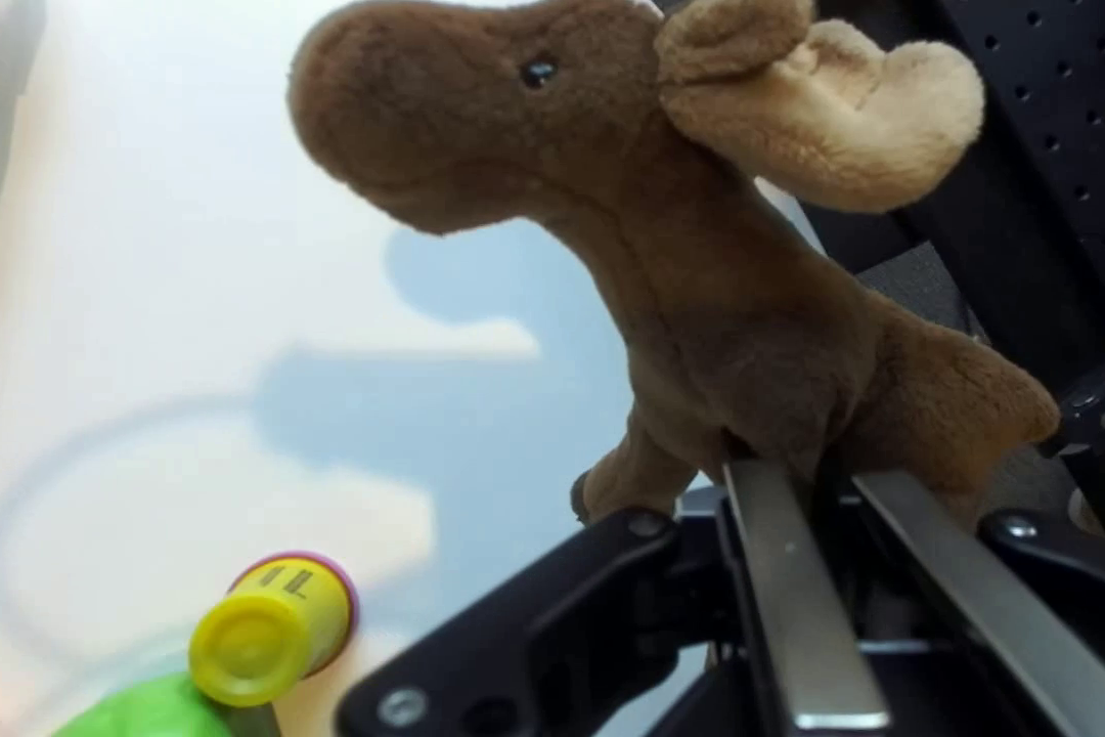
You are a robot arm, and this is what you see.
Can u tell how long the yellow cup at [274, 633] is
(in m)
Approx. 0.065 m.

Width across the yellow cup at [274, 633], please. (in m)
Approx. 0.040 m.

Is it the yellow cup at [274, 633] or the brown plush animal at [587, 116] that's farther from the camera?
The yellow cup.

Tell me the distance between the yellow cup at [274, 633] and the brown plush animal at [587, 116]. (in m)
Approx. 0.221 m.

